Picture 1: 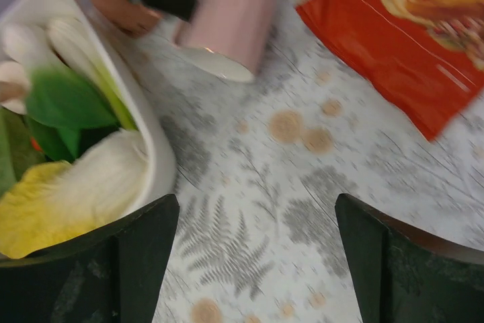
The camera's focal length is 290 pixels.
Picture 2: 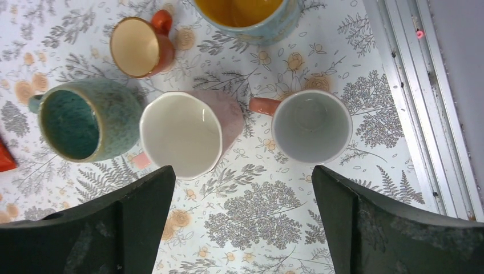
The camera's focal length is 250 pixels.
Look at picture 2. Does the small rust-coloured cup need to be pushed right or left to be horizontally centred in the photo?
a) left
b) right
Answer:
b) right
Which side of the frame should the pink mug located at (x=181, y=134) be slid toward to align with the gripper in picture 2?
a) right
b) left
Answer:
a) right
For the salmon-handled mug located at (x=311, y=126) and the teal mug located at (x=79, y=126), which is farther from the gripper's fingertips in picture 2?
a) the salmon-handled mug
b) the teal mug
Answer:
b) the teal mug
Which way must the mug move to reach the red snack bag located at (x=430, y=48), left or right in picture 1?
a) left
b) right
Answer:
b) right
